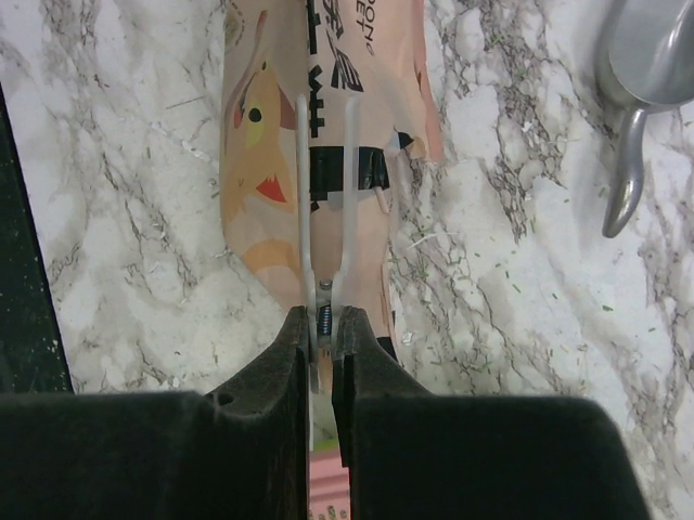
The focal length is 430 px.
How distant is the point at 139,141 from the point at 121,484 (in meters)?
0.353

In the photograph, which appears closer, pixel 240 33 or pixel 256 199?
pixel 256 199

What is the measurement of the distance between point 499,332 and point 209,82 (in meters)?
0.302

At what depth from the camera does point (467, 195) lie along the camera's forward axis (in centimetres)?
33.7

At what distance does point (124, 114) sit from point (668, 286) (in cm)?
45.6

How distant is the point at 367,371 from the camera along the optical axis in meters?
0.088

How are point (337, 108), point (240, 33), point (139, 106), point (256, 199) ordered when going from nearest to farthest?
point (337, 108)
point (256, 199)
point (240, 33)
point (139, 106)

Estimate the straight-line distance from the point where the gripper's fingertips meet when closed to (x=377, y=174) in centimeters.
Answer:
6.2

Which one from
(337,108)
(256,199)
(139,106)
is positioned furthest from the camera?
(139,106)

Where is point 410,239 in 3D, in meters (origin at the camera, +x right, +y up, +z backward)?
(0.049, 0.017, -0.338)

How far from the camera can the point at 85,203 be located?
0.334m

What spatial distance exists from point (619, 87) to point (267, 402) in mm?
338

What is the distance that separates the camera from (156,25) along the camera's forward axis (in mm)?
325

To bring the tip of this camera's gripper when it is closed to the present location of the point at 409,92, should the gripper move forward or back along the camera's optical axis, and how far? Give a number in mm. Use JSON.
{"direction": "forward", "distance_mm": 86}

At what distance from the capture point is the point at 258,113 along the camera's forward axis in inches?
8.57

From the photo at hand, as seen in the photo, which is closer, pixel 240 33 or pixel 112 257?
pixel 240 33

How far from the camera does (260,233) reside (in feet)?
0.742

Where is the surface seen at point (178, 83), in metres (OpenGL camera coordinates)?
(-0.132, 0.138, -0.328)

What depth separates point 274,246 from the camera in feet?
0.724

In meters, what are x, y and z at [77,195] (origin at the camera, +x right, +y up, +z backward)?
(-0.214, 0.052, -0.333)

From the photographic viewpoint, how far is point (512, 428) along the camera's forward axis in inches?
1.29

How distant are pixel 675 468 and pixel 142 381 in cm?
44.7

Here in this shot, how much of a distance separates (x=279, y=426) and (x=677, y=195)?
407 millimetres

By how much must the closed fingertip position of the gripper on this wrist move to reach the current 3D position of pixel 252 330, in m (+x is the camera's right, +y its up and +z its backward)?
(-0.071, -0.037, -0.193)

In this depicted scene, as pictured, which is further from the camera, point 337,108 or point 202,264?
point 202,264

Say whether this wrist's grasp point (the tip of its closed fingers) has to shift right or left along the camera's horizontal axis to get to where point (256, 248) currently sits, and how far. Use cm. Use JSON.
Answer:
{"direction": "left", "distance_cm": 4.3}

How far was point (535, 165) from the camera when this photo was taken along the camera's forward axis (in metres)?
0.336
